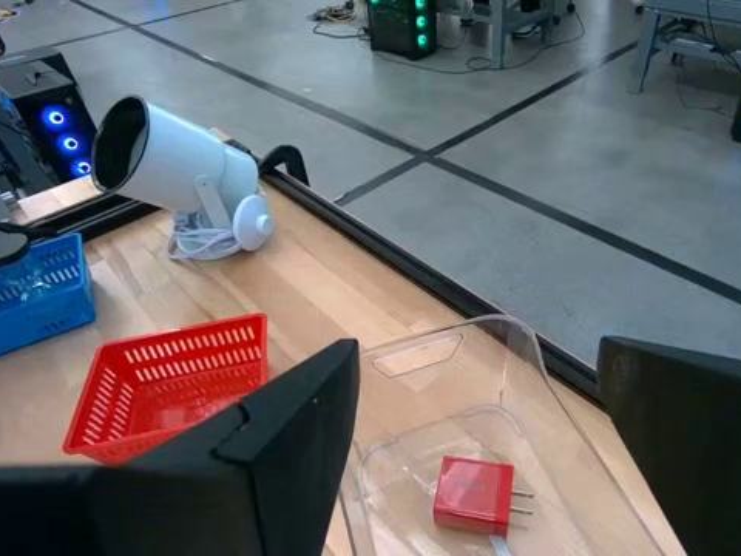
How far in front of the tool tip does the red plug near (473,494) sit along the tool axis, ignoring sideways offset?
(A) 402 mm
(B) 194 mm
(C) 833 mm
B
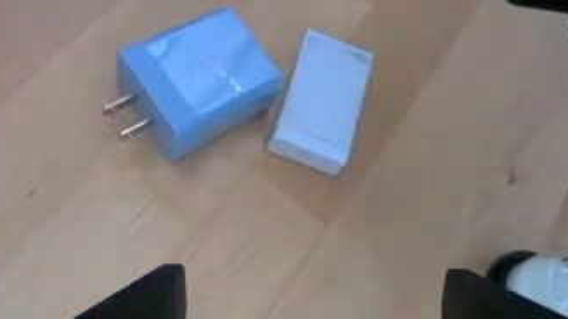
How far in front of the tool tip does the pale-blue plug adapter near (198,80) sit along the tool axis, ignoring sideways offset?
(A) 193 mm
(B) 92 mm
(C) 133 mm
C
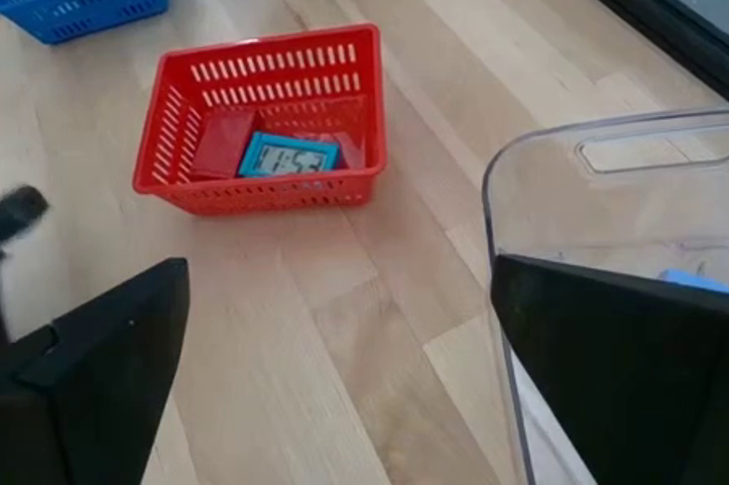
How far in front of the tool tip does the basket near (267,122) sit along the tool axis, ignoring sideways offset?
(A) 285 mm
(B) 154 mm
A
